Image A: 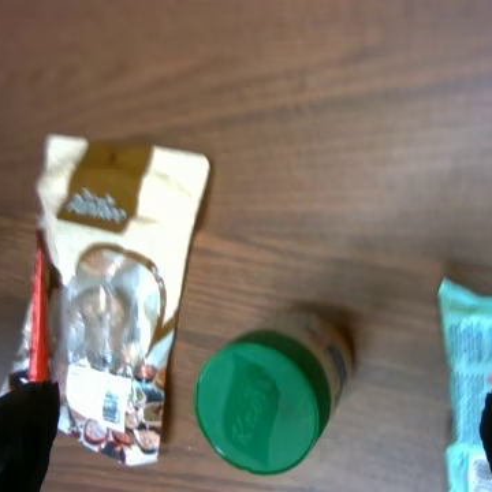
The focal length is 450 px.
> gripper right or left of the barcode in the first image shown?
right
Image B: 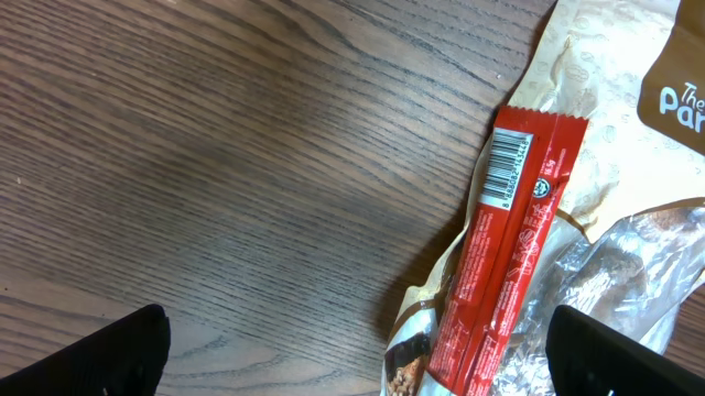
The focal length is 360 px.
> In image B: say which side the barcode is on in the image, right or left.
right
